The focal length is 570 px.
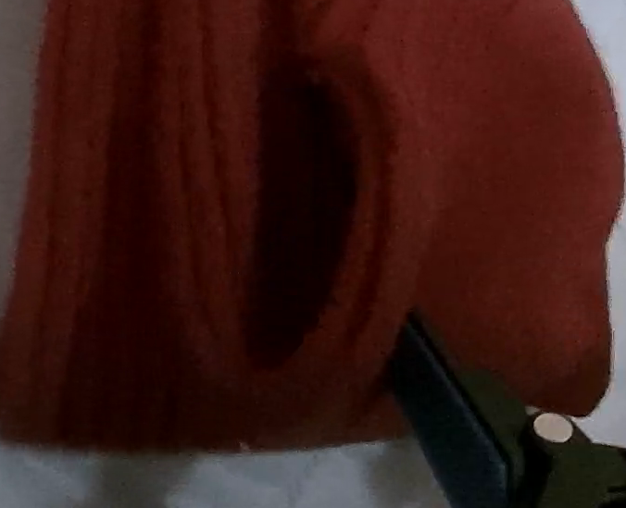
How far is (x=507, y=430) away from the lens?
0.283ft

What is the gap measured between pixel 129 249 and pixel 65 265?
1.4cm

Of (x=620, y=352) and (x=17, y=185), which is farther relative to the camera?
(x=620, y=352)

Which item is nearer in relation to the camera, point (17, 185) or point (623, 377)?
point (17, 185)

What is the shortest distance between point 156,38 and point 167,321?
2.53 inches

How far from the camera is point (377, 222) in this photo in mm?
112

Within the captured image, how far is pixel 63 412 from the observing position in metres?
0.109

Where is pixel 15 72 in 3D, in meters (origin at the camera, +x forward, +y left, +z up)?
(0.130, 0.078, 0.047)

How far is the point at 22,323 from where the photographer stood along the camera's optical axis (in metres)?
0.104

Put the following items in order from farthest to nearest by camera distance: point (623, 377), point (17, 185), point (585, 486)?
point (623, 377) → point (17, 185) → point (585, 486)

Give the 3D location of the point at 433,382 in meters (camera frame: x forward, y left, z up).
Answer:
(0.104, -0.023, -0.024)

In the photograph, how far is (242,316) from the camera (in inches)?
4.47

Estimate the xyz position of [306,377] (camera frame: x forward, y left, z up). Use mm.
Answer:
(109, 1, -24)

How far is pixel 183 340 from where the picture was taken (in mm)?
111

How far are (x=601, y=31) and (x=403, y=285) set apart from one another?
60.7 centimetres

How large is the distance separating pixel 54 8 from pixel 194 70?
1.60 inches

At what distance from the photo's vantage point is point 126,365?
0.114m

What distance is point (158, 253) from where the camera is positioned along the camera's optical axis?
114 mm

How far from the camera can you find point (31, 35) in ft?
0.443

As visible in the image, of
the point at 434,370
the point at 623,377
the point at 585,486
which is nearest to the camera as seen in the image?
the point at 585,486

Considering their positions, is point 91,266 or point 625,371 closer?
point 91,266

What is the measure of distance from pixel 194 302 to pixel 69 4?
0.077 m
